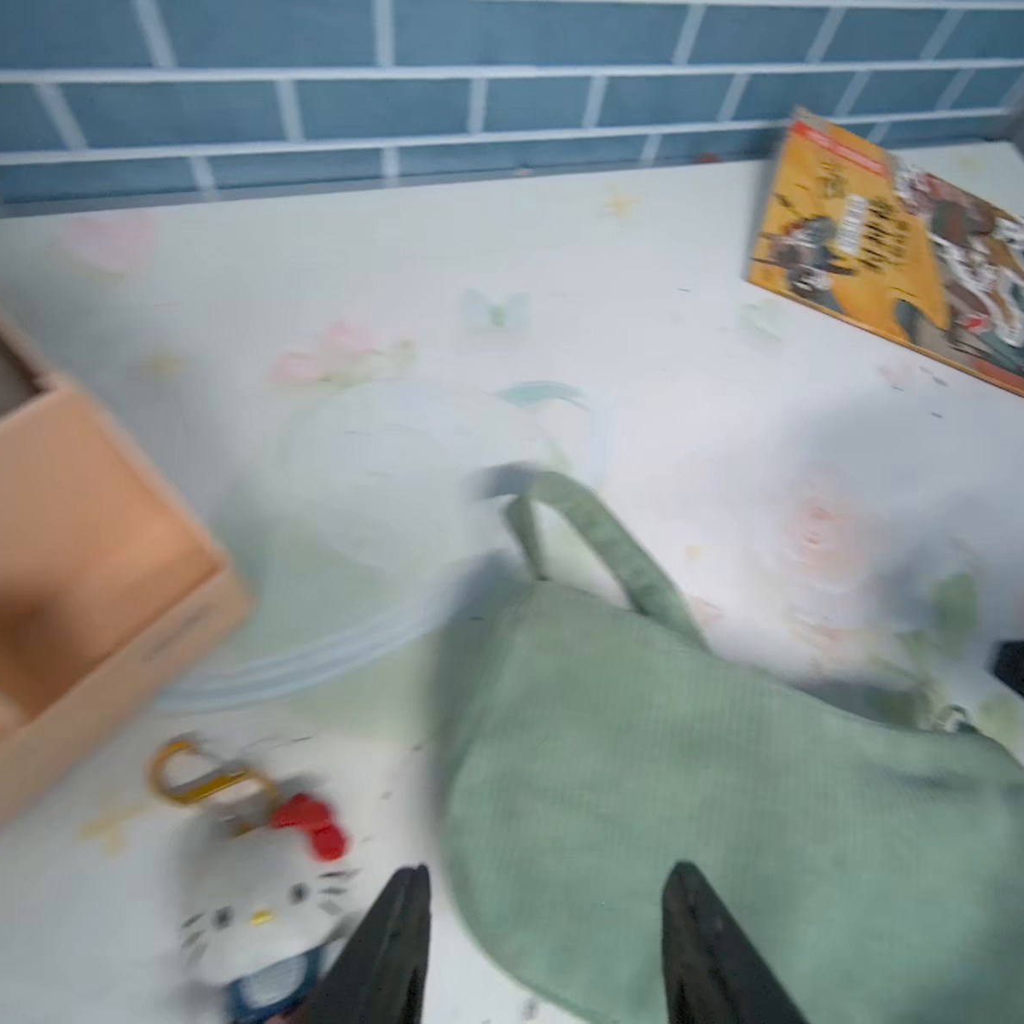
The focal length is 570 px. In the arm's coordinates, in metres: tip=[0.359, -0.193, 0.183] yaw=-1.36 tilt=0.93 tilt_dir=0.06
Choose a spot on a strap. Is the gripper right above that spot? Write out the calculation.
Strap: pixel (640, 573)
Where the gripper would land: (475, 857)
Offset right in the picture ≈ 0.084 m
Offset up in the picture ≈ 0.127 m
Picture right, in the arm's axes = (cos(yaw), sin(yaw)) = (cos(-1.36), sin(-1.36)) = (0.209, -0.978)
Picture up, in the arm's axes = (-sin(yaw), cos(yaw)) = (0.978, 0.209)
Move = offset right * picture right + offset up * picture up = 0.084 * (0.209, -0.978) + 0.127 * (0.978, 0.209) = (0.142, -0.056) m
Goal = tip + move = (0.359, -0.193) + (0.142, -0.056) = (0.501, -0.249) m
Length of the move = sqrt(0.142^2 + (-0.056)^2) = 0.153 m
Lined up (within 0.02 m)? 0.153 >= 0.02, so no
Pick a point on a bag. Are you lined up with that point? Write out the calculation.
Bag: pixel (873, 844)
Where the gripper would land: (475, 857)
Offset right in the picture ≈ 0.149 m
Offset up in the picture ≈ 0.003 m
Picture right, in the arm's axes = (cos(yaw), sin(yaw)) = (cos(-1.36), sin(-1.36)) = (0.209, -0.978)
Picture up, in the arm's axes = (-sin(yaw), cos(yaw)) = (0.978, 0.209)
Move = offset right * picture right + offset up * picture up = 0.149 * (0.209, -0.978) + 0.003 * (0.978, 0.209) = (0.034, -0.145) m
Goal = tip + move = (0.359, -0.193) + (0.034, -0.145) = (0.393, -0.338) m
Length of the move = sqrt(0.034^2 + (-0.145)^2) = 0.149 m
Lined up (within 0.02 m)? 0.149 >= 0.02, so no
